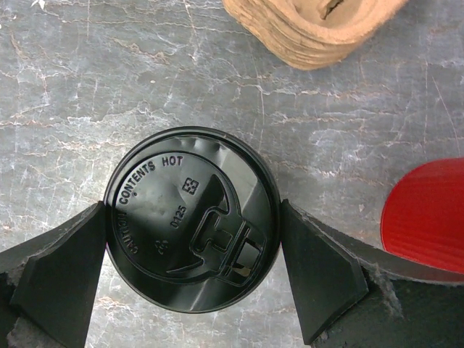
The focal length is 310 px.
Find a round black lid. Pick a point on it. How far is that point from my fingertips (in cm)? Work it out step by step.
Where the fingertips would meet: pixel (194, 210), depth: about 15.0 cm
Round black lid: pixel (191, 199), depth: about 14.3 cm
Ahead = object depth - fingertip depth = 14.3 - 15.0 = -0.7 cm
Right of the fingertips: about -0.1 cm
Down from the fingertips: about -0.6 cm
Straight-line distance = sqrt(ahead^2 + right^2 + down^2) = sqrt((-0.7)^2 + (-0.1)^2 + (-0.6)^2) = 0.9 cm
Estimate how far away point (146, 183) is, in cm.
14.6
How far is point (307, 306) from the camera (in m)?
0.113
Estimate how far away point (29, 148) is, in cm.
26.2
